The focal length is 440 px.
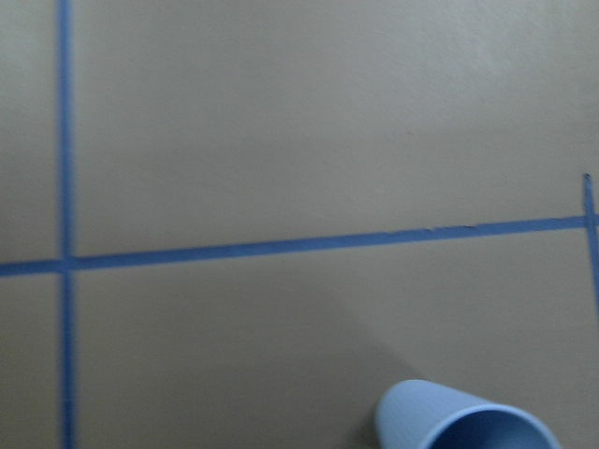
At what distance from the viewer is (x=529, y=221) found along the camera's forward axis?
325 millimetres

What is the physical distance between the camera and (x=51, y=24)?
29.7 cm

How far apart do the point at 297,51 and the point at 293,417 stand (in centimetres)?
25.7

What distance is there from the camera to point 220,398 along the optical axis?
28.9 centimetres

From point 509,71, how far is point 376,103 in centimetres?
10.9

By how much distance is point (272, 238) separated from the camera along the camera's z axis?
11.90 inches

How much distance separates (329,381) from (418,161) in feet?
0.55

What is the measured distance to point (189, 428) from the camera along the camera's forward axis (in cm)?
28.6

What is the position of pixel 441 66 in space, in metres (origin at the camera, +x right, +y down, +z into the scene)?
(0.106, -0.121, 0.327)

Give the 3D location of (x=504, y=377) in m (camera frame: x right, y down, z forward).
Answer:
(0.147, 0.108, 0.313)

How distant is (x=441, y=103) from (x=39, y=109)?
28.2 centimetres

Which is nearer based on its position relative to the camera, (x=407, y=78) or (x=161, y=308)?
(x=161, y=308)

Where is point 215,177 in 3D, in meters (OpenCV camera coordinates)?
(-0.058, -0.034, 0.301)

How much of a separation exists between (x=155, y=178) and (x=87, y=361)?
5.03 inches

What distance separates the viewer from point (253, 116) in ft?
1.01

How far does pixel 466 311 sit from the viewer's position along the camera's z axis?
12.35 inches

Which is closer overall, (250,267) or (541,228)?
(250,267)

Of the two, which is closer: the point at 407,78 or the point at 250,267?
the point at 250,267

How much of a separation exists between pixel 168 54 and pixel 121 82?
0.04 meters

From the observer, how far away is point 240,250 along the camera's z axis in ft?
0.98

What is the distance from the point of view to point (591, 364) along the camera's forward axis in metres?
0.32
